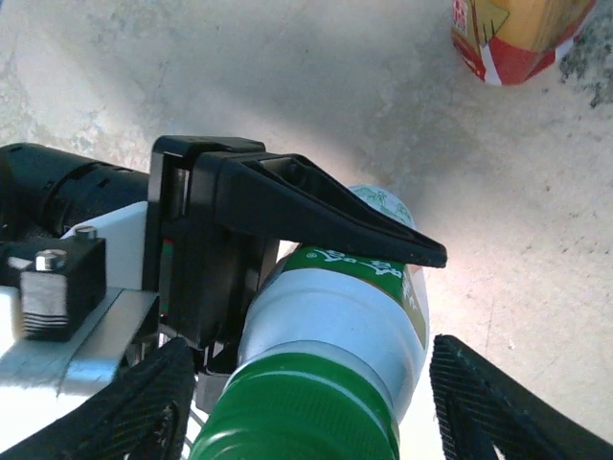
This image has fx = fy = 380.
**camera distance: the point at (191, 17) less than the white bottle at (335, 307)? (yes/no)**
no

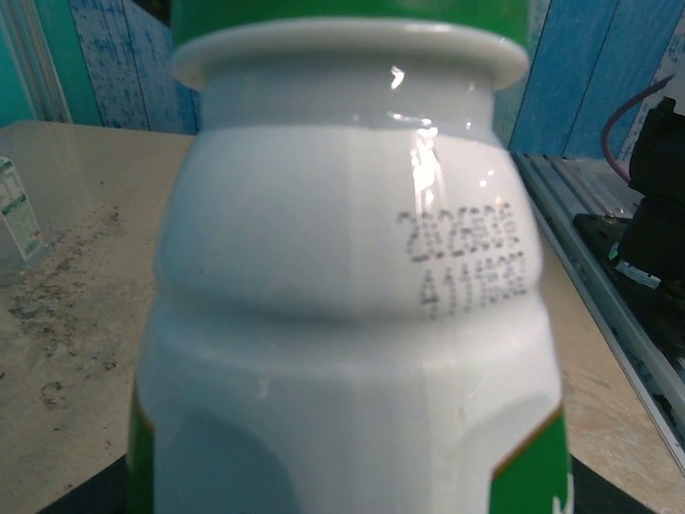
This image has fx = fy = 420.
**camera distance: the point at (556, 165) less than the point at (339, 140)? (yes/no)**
no

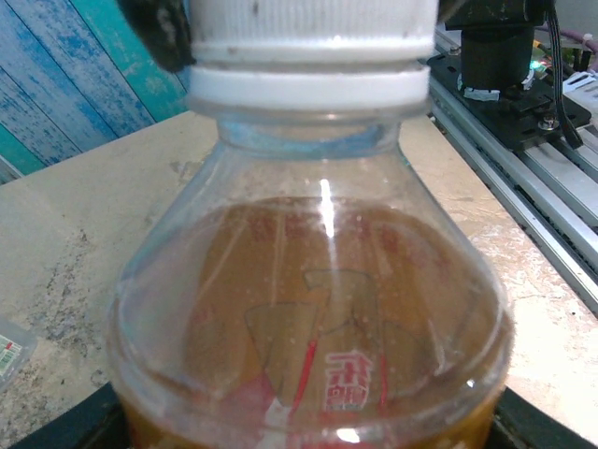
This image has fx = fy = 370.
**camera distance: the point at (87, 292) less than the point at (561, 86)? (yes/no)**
no

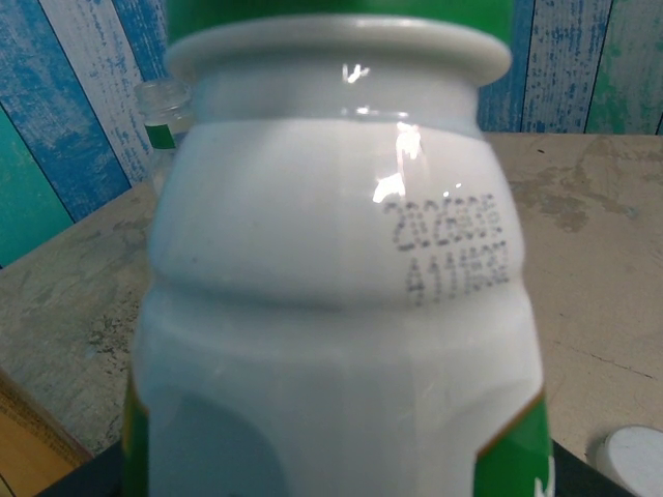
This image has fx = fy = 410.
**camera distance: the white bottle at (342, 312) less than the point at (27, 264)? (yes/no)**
yes

